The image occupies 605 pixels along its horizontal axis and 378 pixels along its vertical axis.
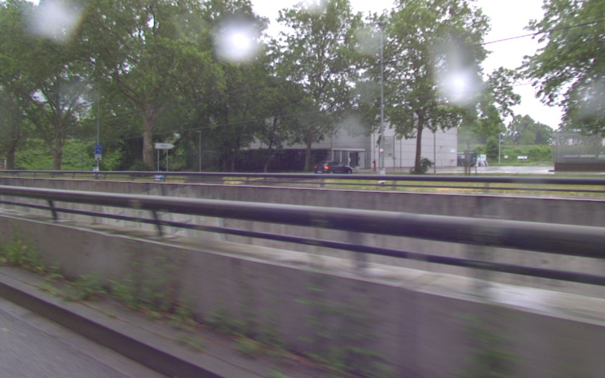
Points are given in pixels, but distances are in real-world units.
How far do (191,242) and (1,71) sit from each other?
44547 mm

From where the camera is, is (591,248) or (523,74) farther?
(523,74)

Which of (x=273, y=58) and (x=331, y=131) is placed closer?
(x=331, y=131)

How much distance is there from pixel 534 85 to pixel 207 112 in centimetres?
3754

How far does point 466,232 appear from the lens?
35.2 ft

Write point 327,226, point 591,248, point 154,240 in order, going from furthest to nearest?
point 154,240 → point 327,226 → point 591,248

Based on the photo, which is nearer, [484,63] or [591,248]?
[591,248]

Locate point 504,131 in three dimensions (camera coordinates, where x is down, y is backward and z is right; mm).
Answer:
(-3770, -32651, 13712)

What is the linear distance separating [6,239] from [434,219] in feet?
26.8

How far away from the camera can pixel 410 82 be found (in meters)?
38.5

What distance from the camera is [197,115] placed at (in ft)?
182

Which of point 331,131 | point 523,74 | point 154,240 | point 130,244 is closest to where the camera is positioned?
point 154,240

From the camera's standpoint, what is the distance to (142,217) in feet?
65.3

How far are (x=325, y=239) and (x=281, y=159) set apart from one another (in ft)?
153

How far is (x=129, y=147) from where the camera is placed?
71255 mm

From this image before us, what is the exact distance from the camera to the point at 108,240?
2196cm

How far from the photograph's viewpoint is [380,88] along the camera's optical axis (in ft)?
137

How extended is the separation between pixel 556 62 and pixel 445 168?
4443 cm

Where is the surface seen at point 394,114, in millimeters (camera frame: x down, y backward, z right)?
(-5426, -36733, 6943)

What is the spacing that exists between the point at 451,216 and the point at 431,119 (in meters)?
34.9

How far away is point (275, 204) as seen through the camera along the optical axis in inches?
582

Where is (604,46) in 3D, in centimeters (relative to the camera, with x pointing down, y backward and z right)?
(-842, -2864, 1848)

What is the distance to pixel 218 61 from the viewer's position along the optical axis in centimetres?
4056
